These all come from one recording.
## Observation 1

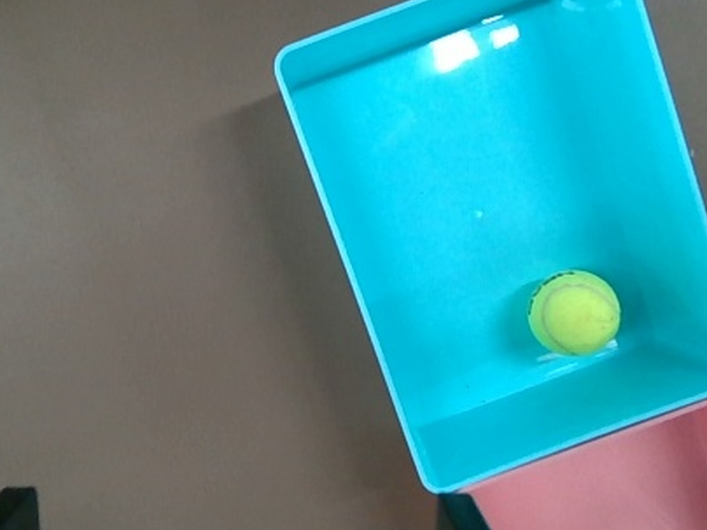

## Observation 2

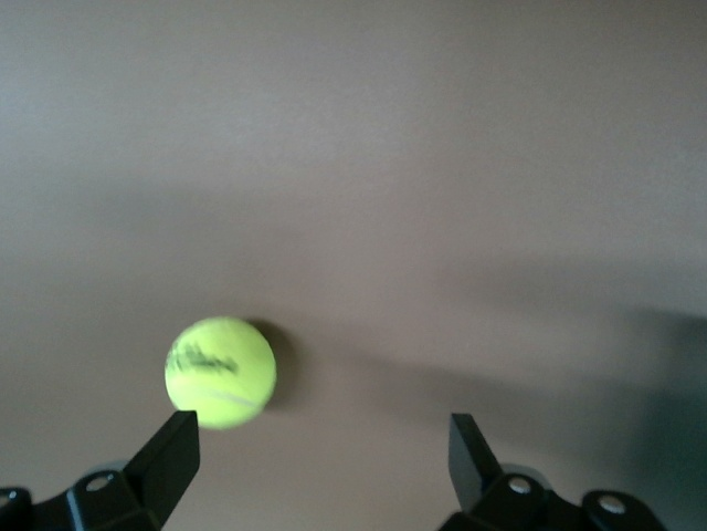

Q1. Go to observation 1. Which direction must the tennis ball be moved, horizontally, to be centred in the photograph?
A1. left

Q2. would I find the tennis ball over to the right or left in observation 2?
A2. left

